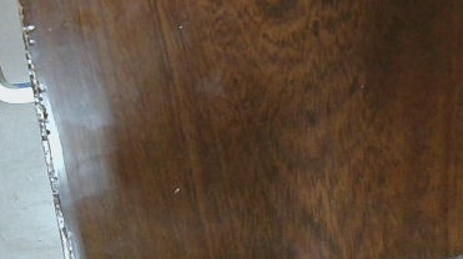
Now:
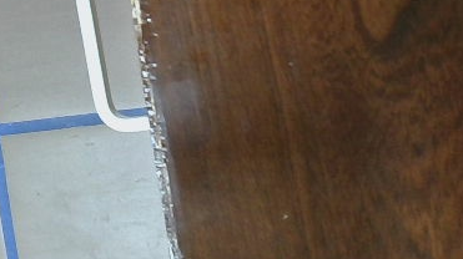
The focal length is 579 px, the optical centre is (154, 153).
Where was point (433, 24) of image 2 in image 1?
out of view
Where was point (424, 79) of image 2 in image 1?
[318, 43]
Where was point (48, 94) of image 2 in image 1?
out of view
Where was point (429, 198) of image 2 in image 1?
[324, 168]
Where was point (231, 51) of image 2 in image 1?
[117, 12]
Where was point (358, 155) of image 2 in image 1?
[252, 124]
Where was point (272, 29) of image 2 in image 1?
out of view
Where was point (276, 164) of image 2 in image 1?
[167, 135]
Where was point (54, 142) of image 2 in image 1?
out of view
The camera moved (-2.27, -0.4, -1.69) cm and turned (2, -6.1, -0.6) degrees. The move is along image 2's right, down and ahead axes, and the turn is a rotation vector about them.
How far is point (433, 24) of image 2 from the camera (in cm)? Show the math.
Same point in image 1: out of view, so can't triangulate
Depth by eye ≈ 24.0 cm
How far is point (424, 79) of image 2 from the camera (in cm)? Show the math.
Same point in image 1: (318, 43)
Lens distortion: small
Corrected for the turn = (318, 43) rotated by (-2, 6.1, 0.6) degrees = (387, 62)
Parallax in x = 387 - 424 = -37 px
Pixels from centre = 387 - 154 = 233 px
Depth = (focal length × move right - pixels from centre × move ahead) / parallax = (579 × (-2.27) - 233 × (-1.69)) / (-37) = (-1314.33 - (-393.77)) / (-37) = -920.56 / (-37) = 24.9 cm
